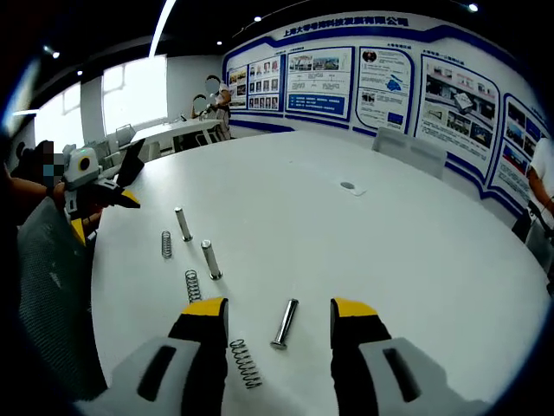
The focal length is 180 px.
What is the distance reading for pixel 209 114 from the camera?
7.638 ft

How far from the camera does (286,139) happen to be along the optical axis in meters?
0.903

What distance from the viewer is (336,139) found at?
0.986m

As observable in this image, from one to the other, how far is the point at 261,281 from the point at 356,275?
126 mm

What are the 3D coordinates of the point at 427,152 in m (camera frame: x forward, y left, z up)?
(0.652, -0.729, 0.304)

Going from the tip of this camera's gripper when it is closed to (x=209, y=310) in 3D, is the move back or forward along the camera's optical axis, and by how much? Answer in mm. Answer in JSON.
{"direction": "back", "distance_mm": 38}

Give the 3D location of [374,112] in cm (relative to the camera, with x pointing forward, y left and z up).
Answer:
(164.7, -107.1, 116.1)

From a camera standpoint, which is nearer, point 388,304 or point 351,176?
point 388,304

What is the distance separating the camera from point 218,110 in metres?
2.213

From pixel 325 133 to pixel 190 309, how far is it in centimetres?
258.5

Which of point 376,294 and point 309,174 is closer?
point 376,294

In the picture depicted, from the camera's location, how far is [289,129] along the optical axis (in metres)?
2.760

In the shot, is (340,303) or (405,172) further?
(405,172)

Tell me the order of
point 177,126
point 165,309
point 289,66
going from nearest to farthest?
point 165,309 → point 177,126 → point 289,66

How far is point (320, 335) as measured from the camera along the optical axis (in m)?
0.157

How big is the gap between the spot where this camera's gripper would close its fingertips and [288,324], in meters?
0.065

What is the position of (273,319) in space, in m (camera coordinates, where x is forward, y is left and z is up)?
(0.173, 0.008, -0.113)

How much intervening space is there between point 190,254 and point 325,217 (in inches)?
9.37

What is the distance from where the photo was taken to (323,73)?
185.5cm

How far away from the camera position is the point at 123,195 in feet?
0.855

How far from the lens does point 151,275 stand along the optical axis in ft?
0.659

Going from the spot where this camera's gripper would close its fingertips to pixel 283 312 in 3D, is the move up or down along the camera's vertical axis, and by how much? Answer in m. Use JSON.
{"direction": "down", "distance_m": 0.046}

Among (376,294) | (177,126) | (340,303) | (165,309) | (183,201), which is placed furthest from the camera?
(177,126)

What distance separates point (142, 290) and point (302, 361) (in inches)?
8.43

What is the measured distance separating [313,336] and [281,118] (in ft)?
10.282

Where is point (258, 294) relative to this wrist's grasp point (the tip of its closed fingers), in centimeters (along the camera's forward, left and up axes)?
(7.4, 3.0, -3.2)

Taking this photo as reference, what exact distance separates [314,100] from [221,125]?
1.360 metres
